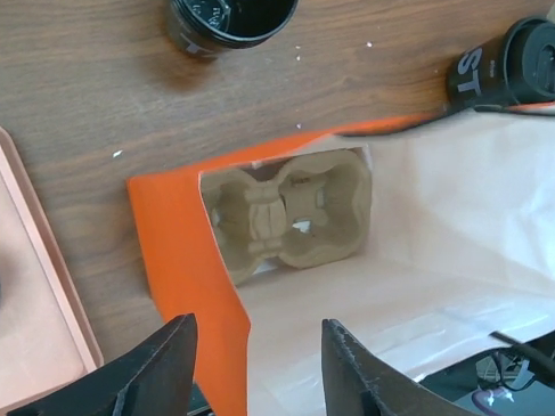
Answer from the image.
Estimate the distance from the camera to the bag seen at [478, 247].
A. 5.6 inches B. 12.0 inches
B
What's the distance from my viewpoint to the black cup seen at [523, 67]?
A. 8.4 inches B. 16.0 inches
B
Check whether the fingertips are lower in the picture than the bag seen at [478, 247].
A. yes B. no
A
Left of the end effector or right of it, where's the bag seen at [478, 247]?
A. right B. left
A
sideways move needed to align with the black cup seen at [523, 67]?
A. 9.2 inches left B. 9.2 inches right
B
